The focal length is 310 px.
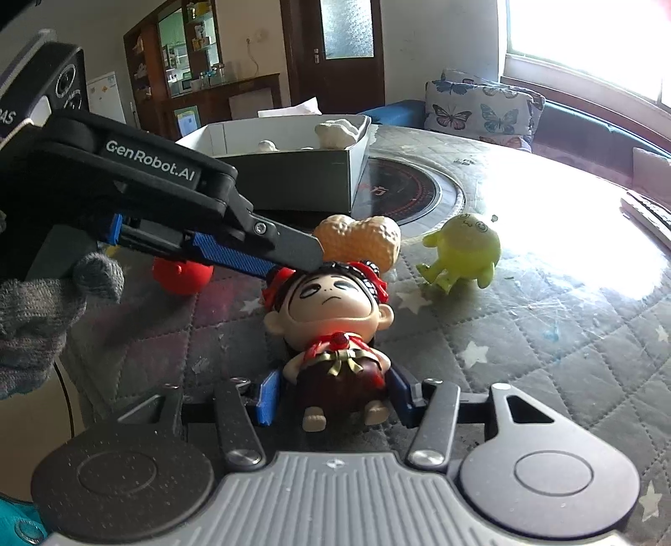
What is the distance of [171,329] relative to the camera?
0.694ft

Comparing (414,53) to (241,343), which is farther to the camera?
(414,53)

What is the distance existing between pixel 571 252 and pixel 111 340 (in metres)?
0.434

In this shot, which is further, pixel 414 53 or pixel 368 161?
pixel 414 53

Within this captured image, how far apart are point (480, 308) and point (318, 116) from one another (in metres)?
0.374

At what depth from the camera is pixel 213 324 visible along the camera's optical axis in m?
0.213

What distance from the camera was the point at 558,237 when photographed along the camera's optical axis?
0.267 meters

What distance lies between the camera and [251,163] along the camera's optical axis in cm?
29.5

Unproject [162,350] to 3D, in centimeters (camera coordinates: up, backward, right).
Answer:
(-4.2, -19.7, -12.6)

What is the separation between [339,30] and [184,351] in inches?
111.78

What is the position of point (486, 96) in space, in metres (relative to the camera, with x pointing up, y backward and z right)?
(1.020, -1.252, 0.785)

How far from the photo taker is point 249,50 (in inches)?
82.18

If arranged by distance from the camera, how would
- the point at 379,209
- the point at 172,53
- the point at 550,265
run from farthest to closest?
1. the point at 172,53
2. the point at 379,209
3. the point at 550,265

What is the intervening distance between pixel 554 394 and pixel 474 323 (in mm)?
74

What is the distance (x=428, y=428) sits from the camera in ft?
0.224

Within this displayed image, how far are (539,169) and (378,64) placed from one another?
6.236ft

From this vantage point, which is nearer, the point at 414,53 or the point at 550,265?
the point at 550,265

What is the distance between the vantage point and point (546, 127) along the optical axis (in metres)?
1.288

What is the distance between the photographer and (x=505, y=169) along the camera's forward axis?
16.24 inches

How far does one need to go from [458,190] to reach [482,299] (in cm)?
19.8

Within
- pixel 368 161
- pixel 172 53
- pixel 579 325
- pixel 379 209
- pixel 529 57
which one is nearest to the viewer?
pixel 579 325

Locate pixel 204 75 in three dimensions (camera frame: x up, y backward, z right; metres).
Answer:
(1.881, -2.046, -1.144)

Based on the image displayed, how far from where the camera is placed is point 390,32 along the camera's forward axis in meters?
1.528
